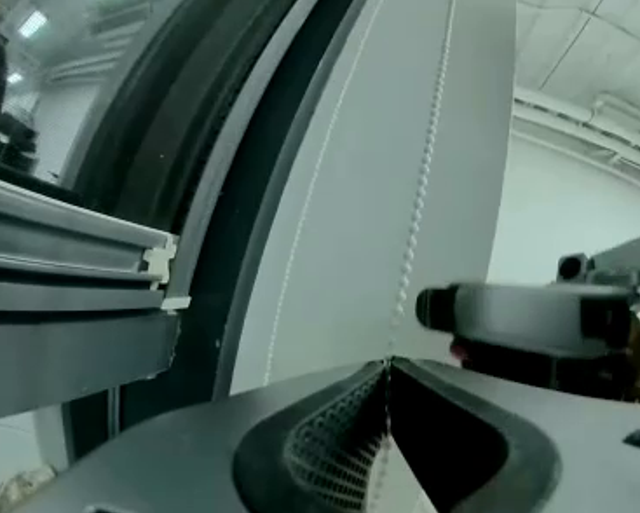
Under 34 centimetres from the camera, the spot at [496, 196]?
yes
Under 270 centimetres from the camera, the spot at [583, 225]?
yes
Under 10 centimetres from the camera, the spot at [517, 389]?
yes
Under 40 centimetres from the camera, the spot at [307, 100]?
yes
